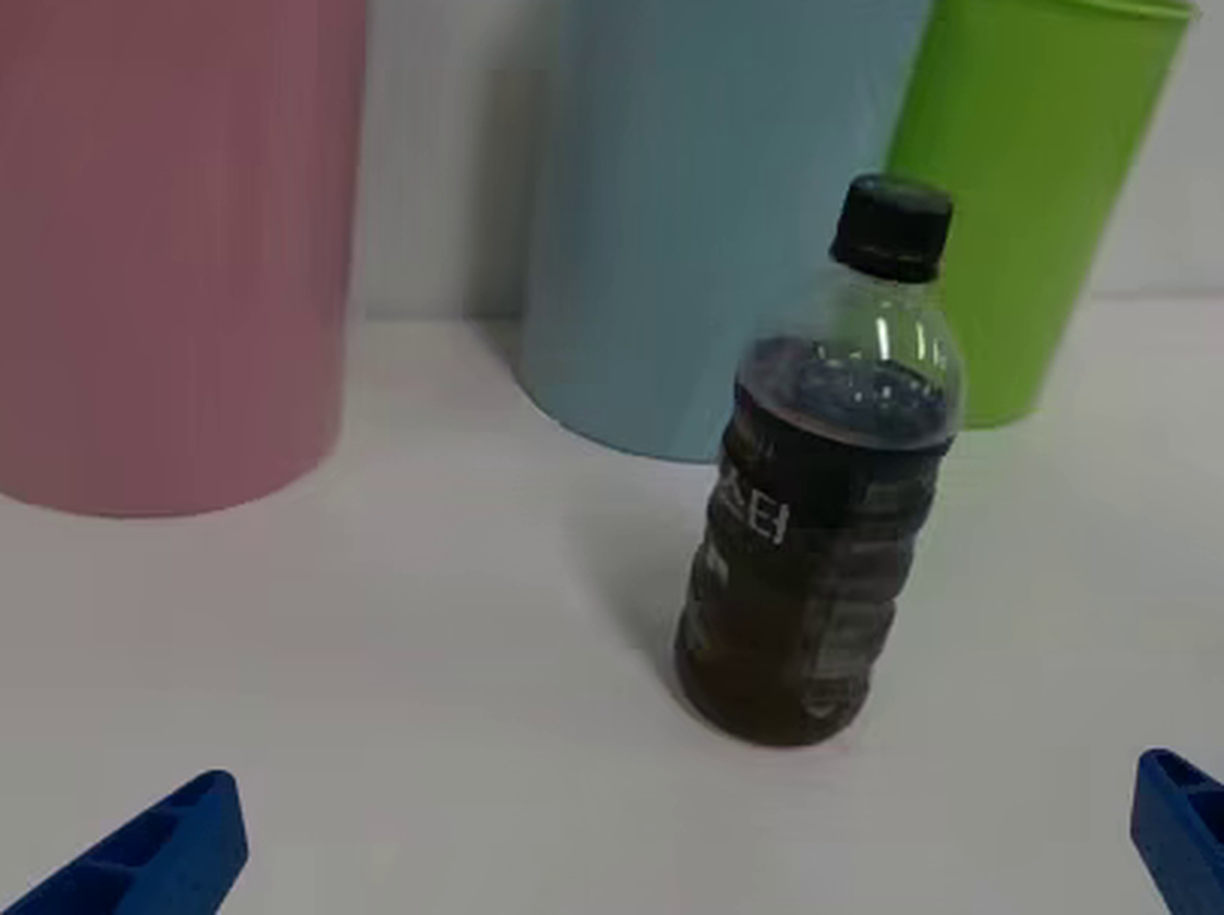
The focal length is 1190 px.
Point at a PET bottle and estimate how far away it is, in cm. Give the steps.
Position in the image: (820, 499)
Endpoints: (723, 437), (935, 487)
Size in the image = √((935 − 723)² + (487 − 437)²) = 218 px
Physical size ≈ 6.5 cm
Depth = focal length × physical size ÷ size in the image = 1190 × 6.5 ÷ 218 = 35.5 cm
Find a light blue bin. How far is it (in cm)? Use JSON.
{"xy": [714, 209], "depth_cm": 48.1}
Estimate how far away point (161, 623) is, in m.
0.39
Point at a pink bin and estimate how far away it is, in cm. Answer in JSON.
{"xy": [152, 185], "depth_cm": 37.4}
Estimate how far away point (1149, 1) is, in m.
0.60
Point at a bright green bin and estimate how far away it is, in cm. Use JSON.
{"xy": [1038, 209], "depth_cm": 56.4}
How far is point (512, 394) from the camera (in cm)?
56.8
